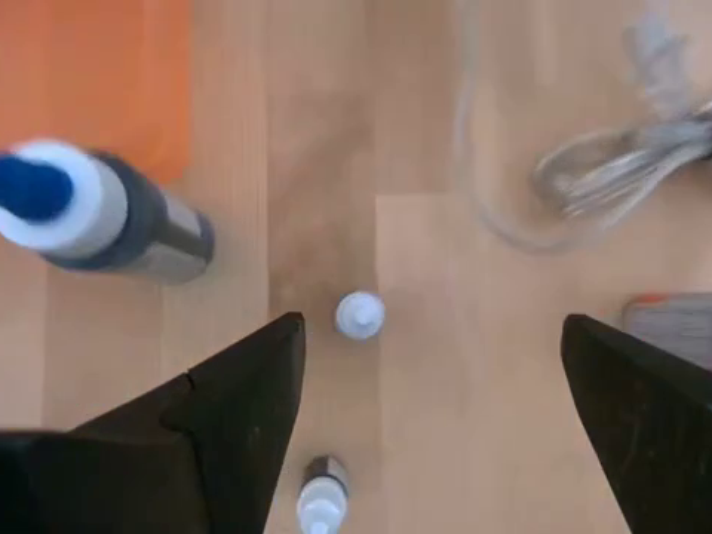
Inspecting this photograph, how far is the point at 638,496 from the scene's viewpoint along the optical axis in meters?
0.078

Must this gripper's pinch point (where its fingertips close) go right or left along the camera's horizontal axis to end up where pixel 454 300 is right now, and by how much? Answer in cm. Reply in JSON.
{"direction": "right", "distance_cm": 2.8}

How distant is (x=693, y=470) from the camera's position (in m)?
0.066

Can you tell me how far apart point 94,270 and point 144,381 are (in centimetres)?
8.5

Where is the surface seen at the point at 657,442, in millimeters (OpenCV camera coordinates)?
(48, 28, 73)

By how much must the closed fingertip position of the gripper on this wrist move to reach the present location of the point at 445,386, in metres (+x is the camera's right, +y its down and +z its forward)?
(0.023, 0.034, 0.104)

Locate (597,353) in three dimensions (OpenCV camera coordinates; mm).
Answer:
(46, 17, 89)

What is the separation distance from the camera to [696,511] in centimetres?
6.5

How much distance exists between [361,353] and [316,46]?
14.1 centimetres

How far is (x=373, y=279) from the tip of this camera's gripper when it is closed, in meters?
0.107

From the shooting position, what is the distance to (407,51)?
224 millimetres

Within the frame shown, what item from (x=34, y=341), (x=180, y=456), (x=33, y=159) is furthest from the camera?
(x=34, y=341)

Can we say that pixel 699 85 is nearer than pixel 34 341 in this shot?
No

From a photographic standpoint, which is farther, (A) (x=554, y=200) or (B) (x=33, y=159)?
(A) (x=554, y=200)

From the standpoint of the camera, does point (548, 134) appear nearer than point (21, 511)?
No

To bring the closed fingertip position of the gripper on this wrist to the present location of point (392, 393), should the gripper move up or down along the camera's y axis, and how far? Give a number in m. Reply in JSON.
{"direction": "down", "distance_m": 0.037}

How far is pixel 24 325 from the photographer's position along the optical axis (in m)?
0.206

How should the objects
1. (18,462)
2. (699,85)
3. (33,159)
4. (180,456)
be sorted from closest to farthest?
1. (18,462)
2. (180,456)
3. (33,159)
4. (699,85)

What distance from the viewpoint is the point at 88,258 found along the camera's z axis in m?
0.129

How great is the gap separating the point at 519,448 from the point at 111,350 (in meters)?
0.182

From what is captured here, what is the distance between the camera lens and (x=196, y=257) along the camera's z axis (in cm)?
19.0

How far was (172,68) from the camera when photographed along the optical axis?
0.218 meters

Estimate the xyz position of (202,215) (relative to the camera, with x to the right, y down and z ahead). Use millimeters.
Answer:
(-63, -21, 201)

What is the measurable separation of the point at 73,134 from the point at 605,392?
22.6 centimetres

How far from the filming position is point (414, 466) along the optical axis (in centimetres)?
20.9

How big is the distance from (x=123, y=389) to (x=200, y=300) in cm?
4.8

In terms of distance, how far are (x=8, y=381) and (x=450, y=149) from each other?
0.213m
